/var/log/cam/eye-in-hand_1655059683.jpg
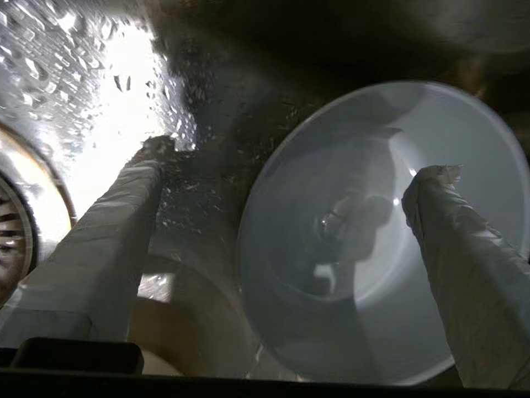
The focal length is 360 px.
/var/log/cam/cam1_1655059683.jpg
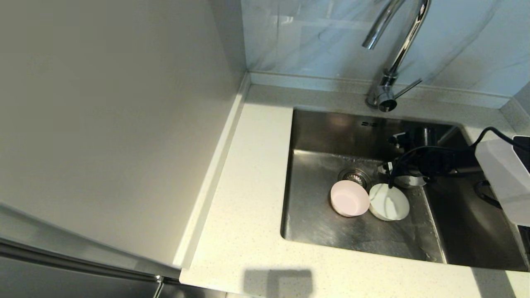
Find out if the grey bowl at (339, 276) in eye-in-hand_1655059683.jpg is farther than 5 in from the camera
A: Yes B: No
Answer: A
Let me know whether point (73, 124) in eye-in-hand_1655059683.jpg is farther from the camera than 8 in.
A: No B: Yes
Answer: A
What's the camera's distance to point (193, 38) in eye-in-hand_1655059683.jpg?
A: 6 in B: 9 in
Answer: A
